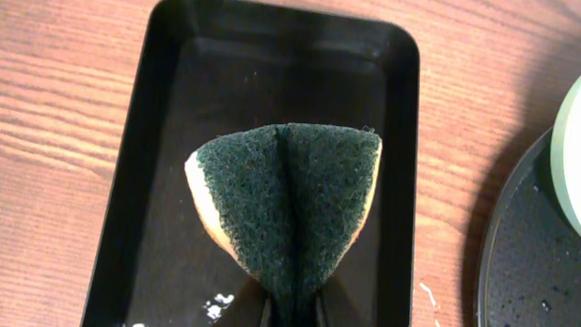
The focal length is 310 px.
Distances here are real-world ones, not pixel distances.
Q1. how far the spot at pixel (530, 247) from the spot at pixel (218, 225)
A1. 262 millimeters

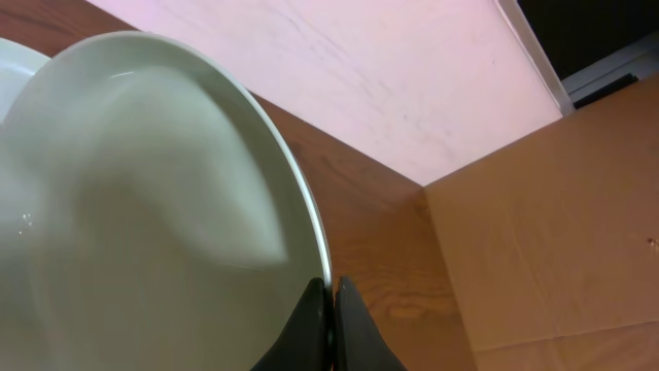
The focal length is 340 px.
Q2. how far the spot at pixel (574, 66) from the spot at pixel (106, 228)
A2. 991 millimeters

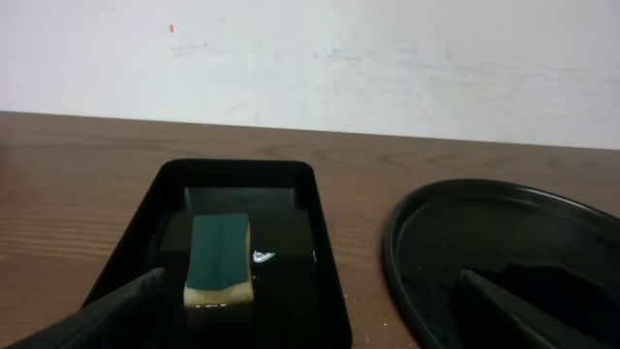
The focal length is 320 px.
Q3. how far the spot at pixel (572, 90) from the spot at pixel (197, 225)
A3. 709 millimeters

